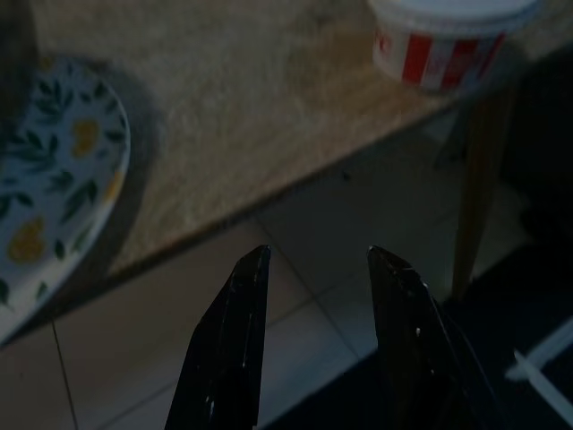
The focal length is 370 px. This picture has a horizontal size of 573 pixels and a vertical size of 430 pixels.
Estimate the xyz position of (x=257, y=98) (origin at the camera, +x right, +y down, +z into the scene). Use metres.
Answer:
(-0.016, -0.057, 0.178)

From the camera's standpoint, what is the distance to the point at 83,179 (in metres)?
0.146

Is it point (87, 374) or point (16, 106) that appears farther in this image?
point (87, 374)

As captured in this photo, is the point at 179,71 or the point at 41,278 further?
the point at 179,71

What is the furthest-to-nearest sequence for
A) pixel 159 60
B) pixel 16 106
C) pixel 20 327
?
pixel 159 60
pixel 16 106
pixel 20 327

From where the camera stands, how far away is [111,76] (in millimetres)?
190

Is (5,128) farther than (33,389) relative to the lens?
No

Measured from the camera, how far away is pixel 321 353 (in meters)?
0.844

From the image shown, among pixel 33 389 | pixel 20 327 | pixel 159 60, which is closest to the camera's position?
pixel 20 327

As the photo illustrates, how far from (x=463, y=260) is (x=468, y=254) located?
21mm

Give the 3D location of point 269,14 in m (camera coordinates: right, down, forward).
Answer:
(-0.013, -0.128, 0.230)

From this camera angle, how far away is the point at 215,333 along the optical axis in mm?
72

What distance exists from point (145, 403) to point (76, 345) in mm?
230

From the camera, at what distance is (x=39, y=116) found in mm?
166

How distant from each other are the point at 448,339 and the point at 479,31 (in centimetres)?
13.1

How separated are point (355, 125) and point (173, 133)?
8.3 centimetres

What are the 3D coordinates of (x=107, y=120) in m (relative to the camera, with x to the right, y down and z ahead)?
(-0.085, -0.044, 0.168)

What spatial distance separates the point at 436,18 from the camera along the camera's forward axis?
0.462 ft

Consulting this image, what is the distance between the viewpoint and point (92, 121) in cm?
16.7

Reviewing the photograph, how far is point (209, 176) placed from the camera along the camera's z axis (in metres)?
0.148

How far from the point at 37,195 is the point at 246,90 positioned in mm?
104

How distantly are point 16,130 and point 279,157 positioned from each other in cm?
11.9

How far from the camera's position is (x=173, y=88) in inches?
7.25
